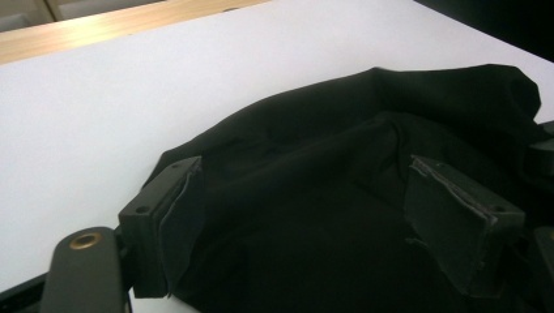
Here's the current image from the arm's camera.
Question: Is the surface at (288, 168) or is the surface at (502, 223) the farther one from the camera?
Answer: The surface at (288, 168)

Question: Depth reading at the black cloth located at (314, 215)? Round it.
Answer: 16 centimetres

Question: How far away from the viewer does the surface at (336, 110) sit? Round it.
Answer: 21 centimetres

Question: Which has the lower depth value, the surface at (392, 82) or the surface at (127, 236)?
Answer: The surface at (127, 236)

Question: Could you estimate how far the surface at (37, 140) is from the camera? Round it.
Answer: 19 centimetres

